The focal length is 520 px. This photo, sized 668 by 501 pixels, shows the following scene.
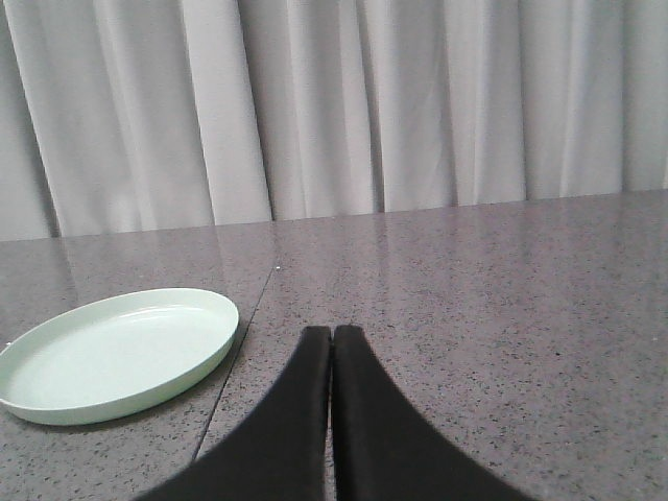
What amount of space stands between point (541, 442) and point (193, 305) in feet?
1.067

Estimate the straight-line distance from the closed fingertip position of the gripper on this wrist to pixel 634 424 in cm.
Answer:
26.0

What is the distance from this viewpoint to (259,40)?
73.9 centimetres

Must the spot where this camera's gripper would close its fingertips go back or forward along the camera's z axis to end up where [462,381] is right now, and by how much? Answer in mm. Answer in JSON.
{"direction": "forward", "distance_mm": 233}

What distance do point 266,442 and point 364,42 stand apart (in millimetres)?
742

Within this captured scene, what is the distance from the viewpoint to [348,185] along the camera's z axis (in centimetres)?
78.9

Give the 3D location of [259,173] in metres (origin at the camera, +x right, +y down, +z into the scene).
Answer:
(-0.109, -0.090, 0.772)

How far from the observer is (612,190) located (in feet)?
2.530

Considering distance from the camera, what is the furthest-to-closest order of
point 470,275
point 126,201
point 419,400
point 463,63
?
point 126,201, point 463,63, point 470,275, point 419,400

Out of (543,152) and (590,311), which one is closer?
(590,311)

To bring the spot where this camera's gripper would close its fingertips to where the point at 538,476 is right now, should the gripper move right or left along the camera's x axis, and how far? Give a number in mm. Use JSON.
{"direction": "right", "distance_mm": 106}

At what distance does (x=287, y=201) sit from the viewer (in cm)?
79.8

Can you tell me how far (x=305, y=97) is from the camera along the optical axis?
0.743 m

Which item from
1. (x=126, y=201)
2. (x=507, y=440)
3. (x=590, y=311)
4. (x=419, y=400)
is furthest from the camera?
(x=126, y=201)

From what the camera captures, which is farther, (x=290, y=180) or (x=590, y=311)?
(x=290, y=180)

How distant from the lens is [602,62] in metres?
0.718

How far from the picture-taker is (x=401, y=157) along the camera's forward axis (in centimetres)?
76.7

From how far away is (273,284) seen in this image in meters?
0.552

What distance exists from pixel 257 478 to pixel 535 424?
288mm

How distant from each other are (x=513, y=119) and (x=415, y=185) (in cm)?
16.6

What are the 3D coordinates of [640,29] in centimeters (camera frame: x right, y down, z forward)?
(42.2, -28.1, 71.2)

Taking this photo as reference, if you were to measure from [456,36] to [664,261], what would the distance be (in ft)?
1.345

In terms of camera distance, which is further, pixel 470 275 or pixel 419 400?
pixel 470 275

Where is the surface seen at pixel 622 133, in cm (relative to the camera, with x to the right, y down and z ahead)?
(41.9, -14.6, 75.1)

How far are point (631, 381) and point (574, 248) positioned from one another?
25.9 cm

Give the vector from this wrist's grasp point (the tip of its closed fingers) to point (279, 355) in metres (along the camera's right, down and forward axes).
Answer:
(-0.042, 0.067, 0.290)

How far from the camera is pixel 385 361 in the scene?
38.5cm
